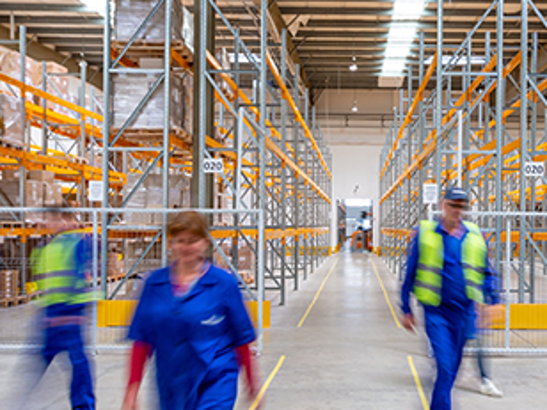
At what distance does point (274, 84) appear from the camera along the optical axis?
17.4 m

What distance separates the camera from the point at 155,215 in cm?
1163

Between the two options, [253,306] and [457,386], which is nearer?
[457,386]

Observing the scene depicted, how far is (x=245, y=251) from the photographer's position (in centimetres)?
1490

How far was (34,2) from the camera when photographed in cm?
2186

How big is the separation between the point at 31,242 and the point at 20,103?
3961 millimetres

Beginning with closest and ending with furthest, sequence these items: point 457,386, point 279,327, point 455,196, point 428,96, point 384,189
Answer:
point 455,196, point 457,386, point 279,327, point 428,96, point 384,189

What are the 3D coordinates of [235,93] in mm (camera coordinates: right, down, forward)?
(-748, -2355, 13815)

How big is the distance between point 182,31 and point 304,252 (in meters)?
10.9

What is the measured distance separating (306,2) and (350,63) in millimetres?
8731

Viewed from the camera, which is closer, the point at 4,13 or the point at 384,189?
the point at 4,13

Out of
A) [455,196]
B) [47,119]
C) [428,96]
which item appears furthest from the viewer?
[428,96]

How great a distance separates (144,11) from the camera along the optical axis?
36.3 ft

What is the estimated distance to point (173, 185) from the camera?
12.3m

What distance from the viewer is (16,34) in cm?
2412

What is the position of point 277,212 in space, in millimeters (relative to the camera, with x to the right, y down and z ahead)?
(199, 222, 18769)

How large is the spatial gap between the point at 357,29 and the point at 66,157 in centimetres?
1157

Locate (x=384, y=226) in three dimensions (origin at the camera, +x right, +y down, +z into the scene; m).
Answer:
(5.34, 1.03, 29.93)

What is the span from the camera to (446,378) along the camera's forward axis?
475 centimetres

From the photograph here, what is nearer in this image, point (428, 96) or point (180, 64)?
point (180, 64)

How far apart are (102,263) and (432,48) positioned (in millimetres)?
18908

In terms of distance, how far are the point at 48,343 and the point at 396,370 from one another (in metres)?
3.79

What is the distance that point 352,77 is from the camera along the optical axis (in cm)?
3297
